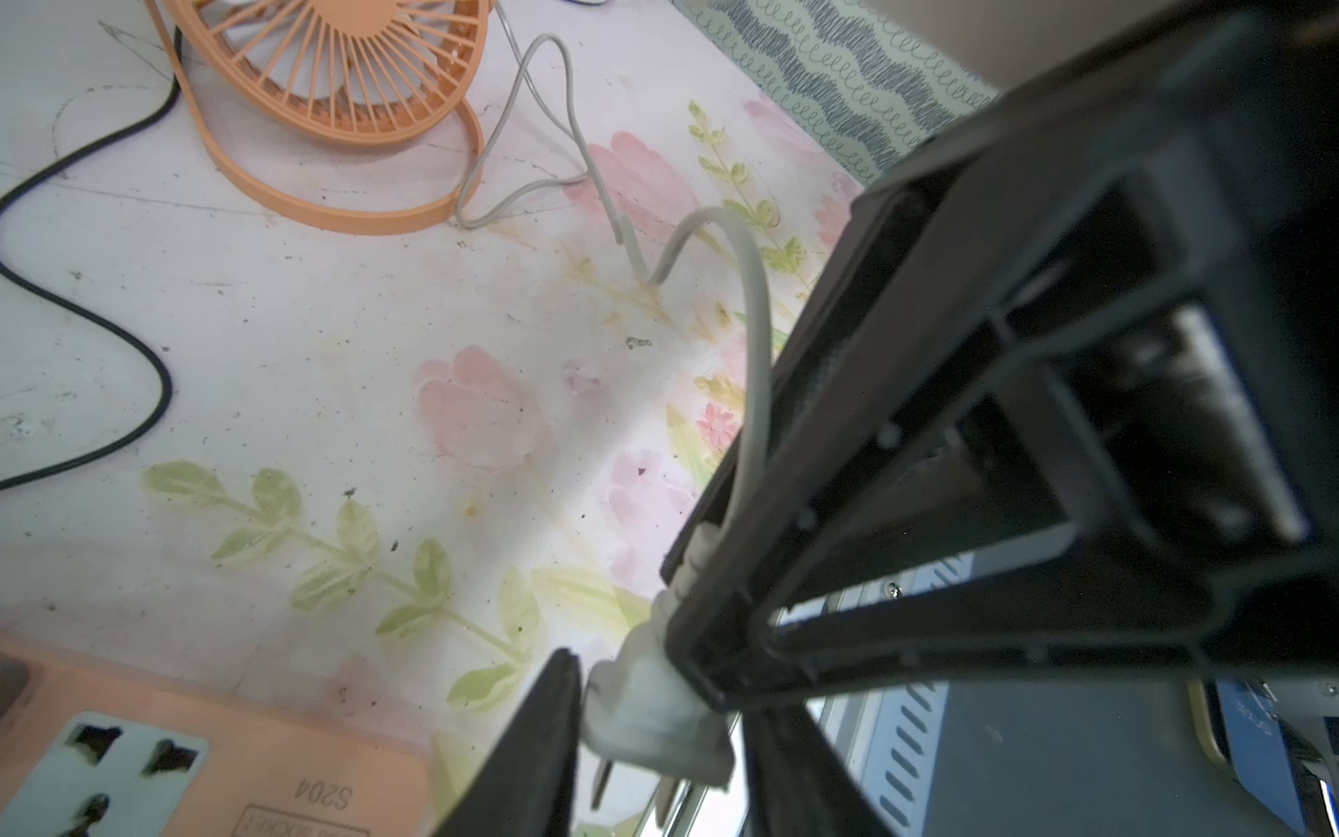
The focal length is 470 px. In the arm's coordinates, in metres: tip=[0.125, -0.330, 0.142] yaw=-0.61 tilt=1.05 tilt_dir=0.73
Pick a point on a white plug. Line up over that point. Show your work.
White plug: at (676, 742)
Spot straight below the gripper: (660, 673)
Offset right in the picture ≈ -0.002 m
Offset up in the picture ≈ -0.011 m
Picture right, in the arm's axes = (cos(yaw), sin(yaw)) = (cos(-0.61), sin(-0.61)) = (0.820, -0.573)
Picture up, in the arm's axes = (-sin(yaw), cos(yaw)) = (0.573, 0.820)
Move = offset right × picture right + offset up × picture up = -0.002 × (0.820, -0.573) + (-0.011) × (0.573, 0.820) = (-0.008, -0.008) m
New position = tip + move = (0.125, -0.330) + (-0.008, -0.008) = (0.117, -0.338) m
Distance to move = √((-0.008)² + (-0.008)²) = 0.011 m
Lined up already (within 0.02 m)? 0.011 < 0.02, so yes
